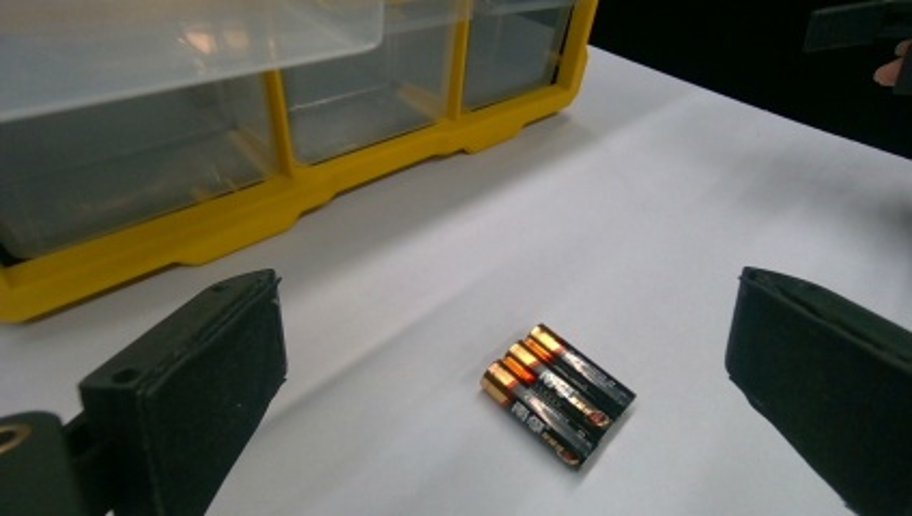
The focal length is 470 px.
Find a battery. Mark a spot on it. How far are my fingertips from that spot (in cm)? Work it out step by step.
Where the fingertips would meet: pixel (496, 289), depth ≈ 11.4 cm
Battery: pixel (543, 420), depth ≈ 17.6 cm
Forward = object depth - fingertip depth = 17.6 - 11.4 = 6.2 cm
Right of the fingertips ≈ 2.3 cm
Down from the fingertips ≈ 5.4 cm
Total distance = sqrt(forward^2 + right^2 + down^2) = sqrt(6.2^2 + 2.3^2 + 5.4^2) = 8.5 cm
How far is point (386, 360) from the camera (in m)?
0.20
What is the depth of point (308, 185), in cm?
25.0
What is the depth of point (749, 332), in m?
0.09
